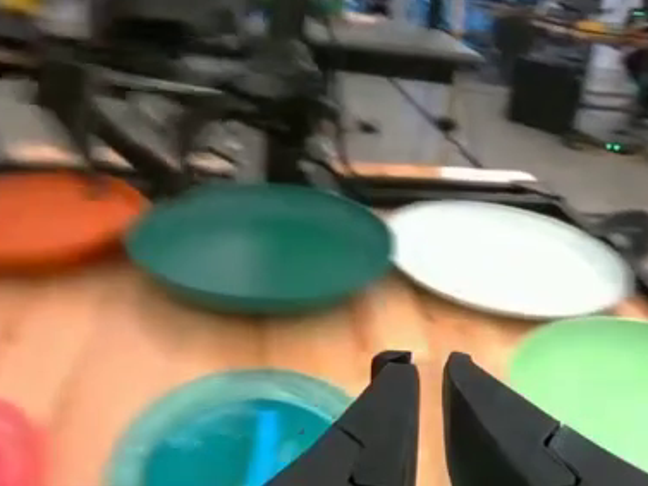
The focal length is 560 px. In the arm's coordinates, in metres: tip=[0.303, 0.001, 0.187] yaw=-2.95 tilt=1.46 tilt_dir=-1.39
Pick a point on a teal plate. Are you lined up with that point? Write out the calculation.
Teal plate: pixel (224, 435)
Where the gripper would land if it went straight down: below the image
Gap right in the image ≈ -0.089 m
Gap up in the image ≈ 0.179 m
Image right, in the arm's axes = (cos(yaw), sin(yaw)) = (cos(-2.95), sin(-2.95)) = (-0.982, -0.190)
Image up, in the arm's axes = (-sin(yaw), cos(yaw)) = (0.190, -0.982)
Move = gap right × image right + gap up × image up = -0.089 × (-0.982, -0.190) + 0.179 × (0.190, -0.982) = (0.121, -0.159) m
New position = tip + move = (0.303, 0.001) + (0.121, -0.159) = (0.424, -0.158) m
Length of the move = √(0.121² + (-0.159)²) = 0.200 m
Lined up (within 0.02 m)? 0.200 ≥ 0.02, so no
